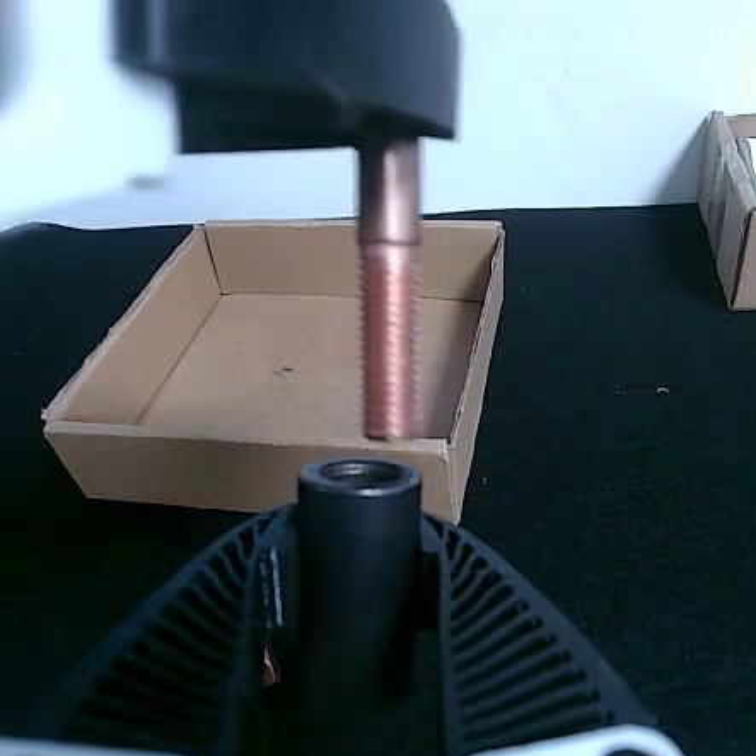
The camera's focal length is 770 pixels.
Input: Determine the length of the copper bolt @ (x=388, y=162). (Unit: cm)
Output: 4.4 centimeters.
Input: If you measured from the camera, would the cardboard box @ (x=220, y=384) or the copper bolt @ (x=388, y=162) be closer?
Output: The copper bolt.
Input: Estimate the real-world distance between the cardboard box @ (x=220, y=384) and the copper bolt @ (x=388, y=162). (Unit: cm)
Output: 26.4 centimeters.
